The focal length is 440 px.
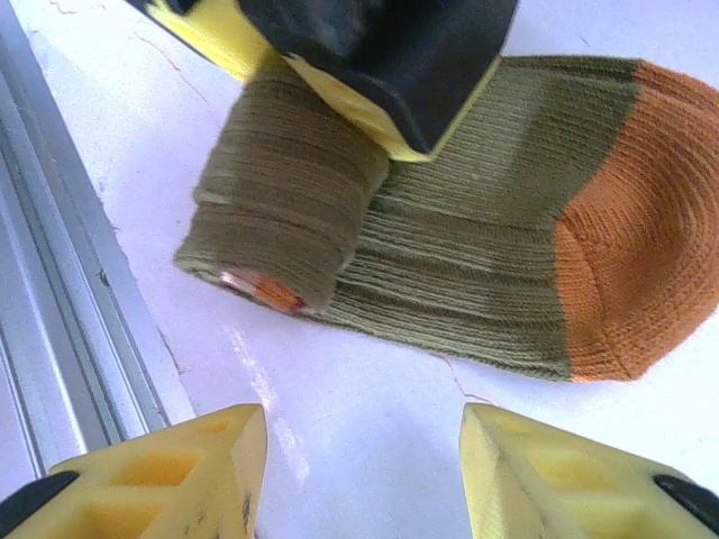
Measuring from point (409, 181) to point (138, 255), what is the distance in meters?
0.10

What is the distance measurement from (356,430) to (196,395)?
53 millimetres

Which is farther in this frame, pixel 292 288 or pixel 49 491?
pixel 292 288

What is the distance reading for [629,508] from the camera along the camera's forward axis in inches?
2.32

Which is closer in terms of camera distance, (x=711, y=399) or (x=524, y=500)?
(x=524, y=500)

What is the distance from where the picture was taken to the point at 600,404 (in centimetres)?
10.9

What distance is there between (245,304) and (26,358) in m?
0.09

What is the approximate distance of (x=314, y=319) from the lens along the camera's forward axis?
135 millimetres

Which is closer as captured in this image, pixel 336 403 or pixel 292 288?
pixel 292 288

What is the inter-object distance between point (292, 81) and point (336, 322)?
67 mm

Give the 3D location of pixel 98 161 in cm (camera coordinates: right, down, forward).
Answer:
(-10.7, -4.5, 18.1)

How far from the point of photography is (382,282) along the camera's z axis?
0.405 feet

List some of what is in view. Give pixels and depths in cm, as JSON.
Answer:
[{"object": "roll", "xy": [281, 213], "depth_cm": 10.2}, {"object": "olive-brown sock", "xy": [471, 225], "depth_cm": 12.1}, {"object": "table", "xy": [371, 372], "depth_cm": 12.6}, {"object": "aluminium rail", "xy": [66, 325], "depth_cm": 15.9}]

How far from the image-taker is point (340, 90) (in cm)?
8.3

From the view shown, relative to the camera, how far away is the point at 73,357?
15.3cm

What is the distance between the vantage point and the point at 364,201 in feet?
0.37

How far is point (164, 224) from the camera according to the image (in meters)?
0.16

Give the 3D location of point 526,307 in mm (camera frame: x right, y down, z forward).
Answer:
(43, 10, 112)
